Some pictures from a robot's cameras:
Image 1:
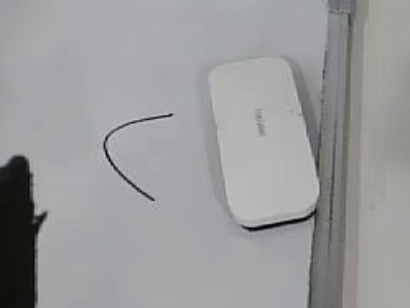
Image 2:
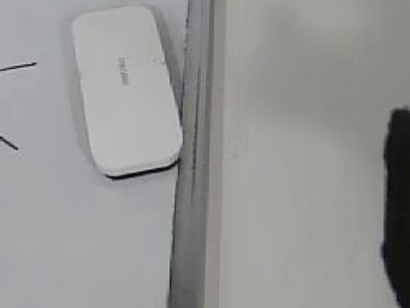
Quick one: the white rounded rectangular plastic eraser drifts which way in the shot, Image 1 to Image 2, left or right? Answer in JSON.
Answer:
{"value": "left"}
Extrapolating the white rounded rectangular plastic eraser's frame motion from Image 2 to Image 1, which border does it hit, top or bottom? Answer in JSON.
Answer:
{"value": "bottom"}
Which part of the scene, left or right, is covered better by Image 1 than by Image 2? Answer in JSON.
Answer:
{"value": "left"}
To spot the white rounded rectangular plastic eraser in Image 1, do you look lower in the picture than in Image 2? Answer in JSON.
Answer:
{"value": "yes"}
